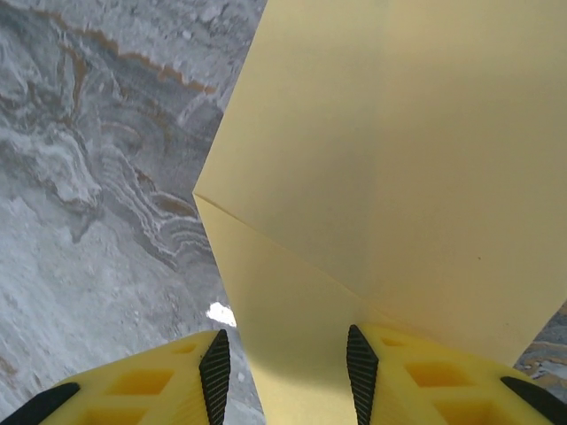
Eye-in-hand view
**Question:** Please verify whether the lens is less than 0.06 m from the point at x=205, y=133.
**Answer:** no

**Question:** Report the depth value at the point at x=84, y=185.
**Answer:** 0.115 m

**Question:** Let me know the depth of the point at x=120, y=317.
**Answer:** 0.118 m

